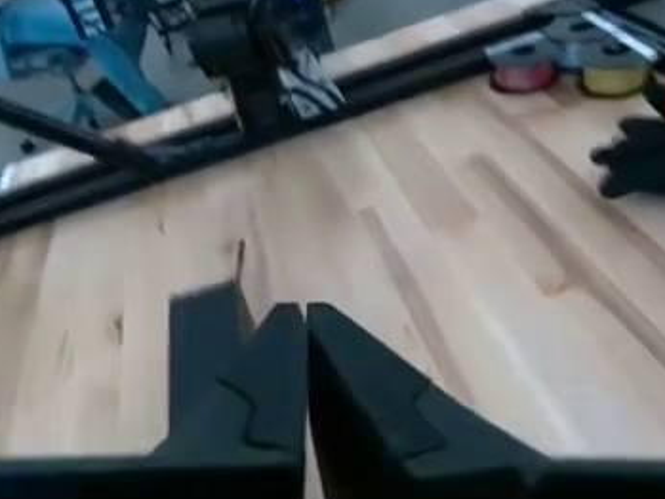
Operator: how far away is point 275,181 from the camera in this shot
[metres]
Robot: 0.630 metres.
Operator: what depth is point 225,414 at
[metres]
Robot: 0.066 metres.
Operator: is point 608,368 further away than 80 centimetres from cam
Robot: No.
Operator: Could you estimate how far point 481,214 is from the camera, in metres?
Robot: 0.516 metres.
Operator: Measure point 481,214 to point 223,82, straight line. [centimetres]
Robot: 29.9 centimetres.
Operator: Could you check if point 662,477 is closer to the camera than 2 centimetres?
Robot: No.
